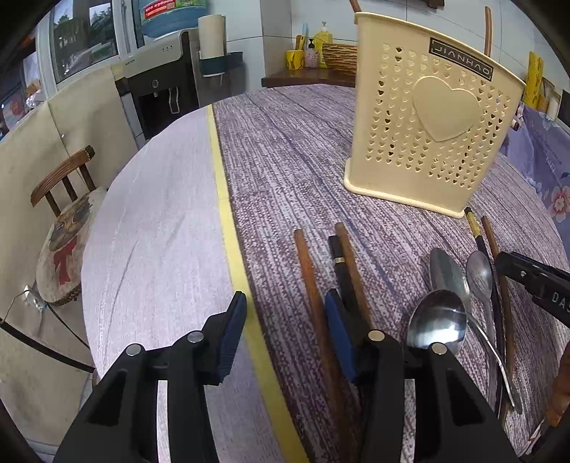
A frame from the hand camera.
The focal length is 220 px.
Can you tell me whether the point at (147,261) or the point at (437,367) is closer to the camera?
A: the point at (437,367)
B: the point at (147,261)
A
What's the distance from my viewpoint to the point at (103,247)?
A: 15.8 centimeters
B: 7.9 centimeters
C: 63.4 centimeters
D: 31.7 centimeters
A
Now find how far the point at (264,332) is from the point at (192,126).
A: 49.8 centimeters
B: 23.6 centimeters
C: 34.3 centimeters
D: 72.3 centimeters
C
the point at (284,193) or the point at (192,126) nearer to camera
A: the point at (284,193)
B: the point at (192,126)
A
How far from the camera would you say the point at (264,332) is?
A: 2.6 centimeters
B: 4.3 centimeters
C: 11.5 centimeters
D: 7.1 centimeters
C
